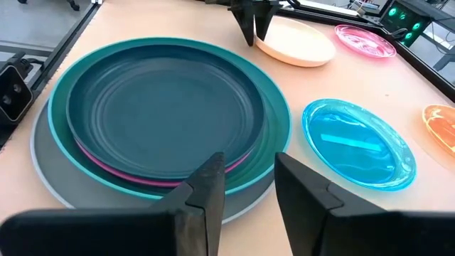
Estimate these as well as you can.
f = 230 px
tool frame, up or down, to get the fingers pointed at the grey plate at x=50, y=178 Down.
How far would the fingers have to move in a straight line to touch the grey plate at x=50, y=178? 179 millimeters.
